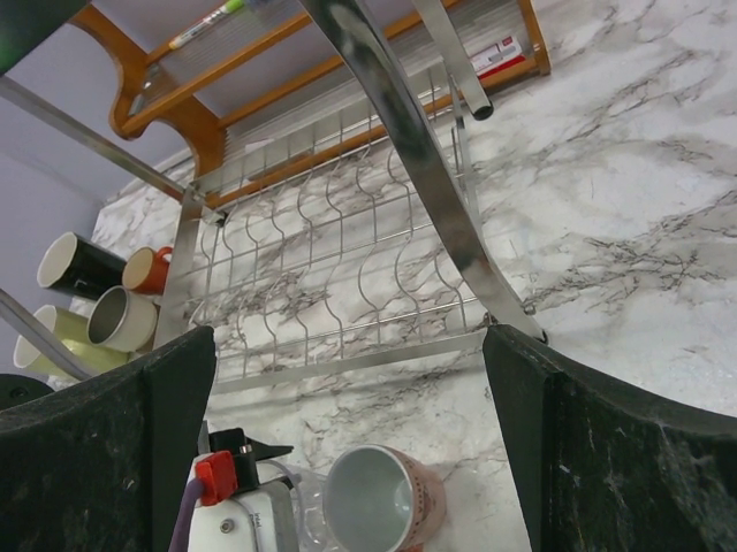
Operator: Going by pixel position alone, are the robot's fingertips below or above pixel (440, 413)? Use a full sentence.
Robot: In the photo, the robot's fingertips are above pixel (440, 413).
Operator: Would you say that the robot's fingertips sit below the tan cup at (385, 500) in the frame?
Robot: No.
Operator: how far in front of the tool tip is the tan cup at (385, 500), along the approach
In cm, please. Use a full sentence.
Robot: The remaining forward travel before the fingers are even with the tan cup at (385, 500) is 0.7cm.
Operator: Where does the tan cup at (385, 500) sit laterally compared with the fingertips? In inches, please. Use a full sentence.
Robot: Relative to the jaws, the side-to-side position of the tan cup at (385, 500) is 0.7in to the right.
